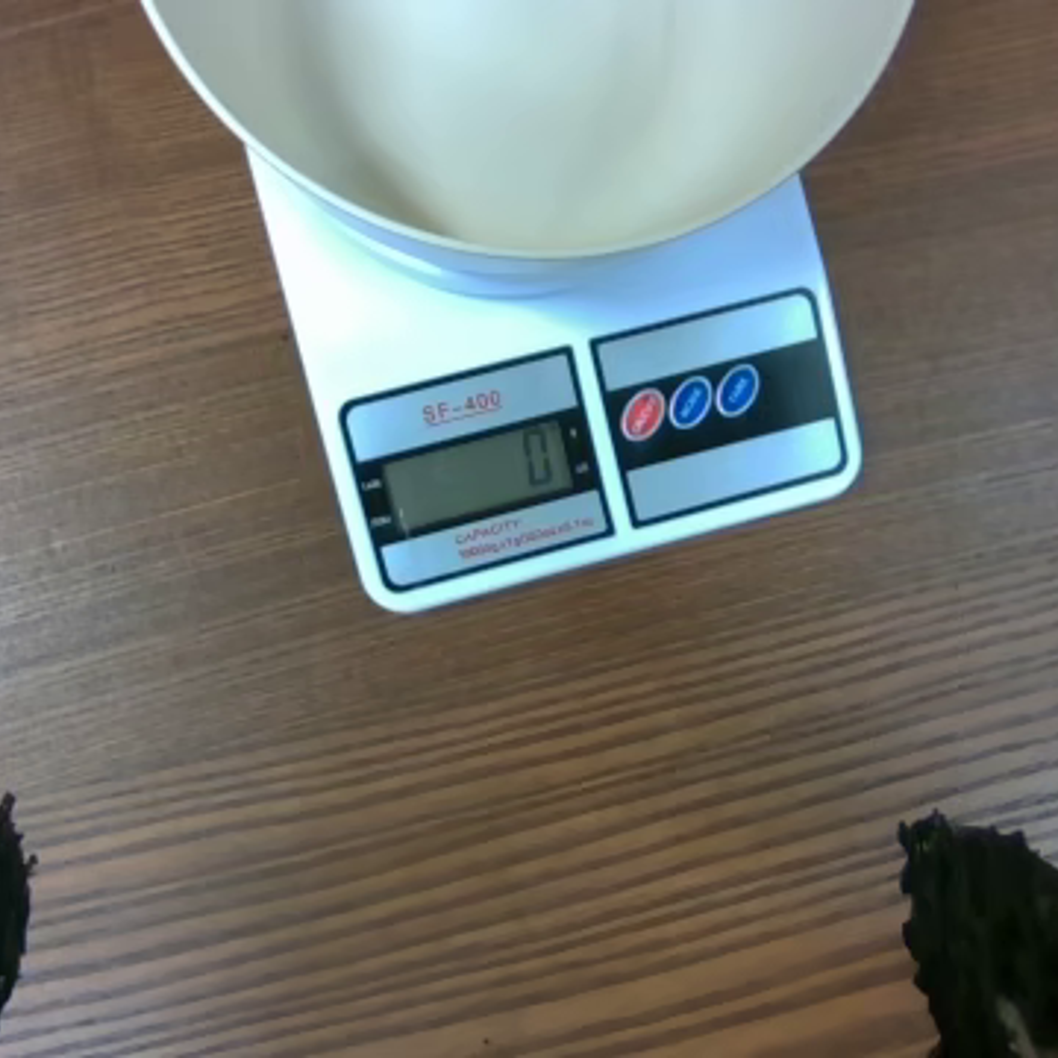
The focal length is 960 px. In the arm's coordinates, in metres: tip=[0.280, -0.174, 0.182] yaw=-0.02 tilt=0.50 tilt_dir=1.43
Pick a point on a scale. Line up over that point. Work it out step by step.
Scale: at (592, 442)
Where the gripper would land: (445, 667)
Offset right in the picture ≈ 0.041 m
Offset up in the picture ≈ 0.066 m
Picture right, in the arm's axes = (cos(yaw), sin(yaw)) = (cos(-0.02), sin(-0.02)) = (1.000, -0.020)
Picture up, in the arm's axes = (-sin(yaw), cos(yaw)) = (0.020, 1.000)
Move = offset right × picture right + offset up × picture up = 0.041 × (1.000, -0.020) + 0.066 × (0.020, 1.000) = (0.042, 0.065) m
Target = tip + move = (0.280, -0.174) + (0.042, 0.065) = (0.322, -0.109) m
Length of the move = √(0.042² + 0.065²) = 0.077 m
Lined up before the move (within 0.02 m)? 0.077 ≥ 0.02, so no
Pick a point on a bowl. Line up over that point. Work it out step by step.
Bowl: at (518, 121)
Where the gripper would land: (445, 667)
Offset right in the picture ≈ 0.017 m
Offset up in the picture ≈ 0.148 m
Picture right, in the arm's axes = (cos(yaw), sin(yaw)) = (cos(-0.02), sin(-0.02)) = (1.000, -0.020)
Picture up, in the arm's axes = (-sin(yaw), cos(yaw)) = (0.020, 1.000)
Move = offset right × picture right + offset up × picture up = 0.017 × (1.000, -0.020) + 0.148 × (0.020, 1.000) = (0.020, 0.148) m
Target = tip + move = (0.280, -0.174) + (0.020, 0.148) = (0.300, -0.026) m
Length of the move = √(0.020² + 0.148²) = 0.149 m
Lined up before the move (within 0.02 m)? 0.149 ≥ 0.02, so no
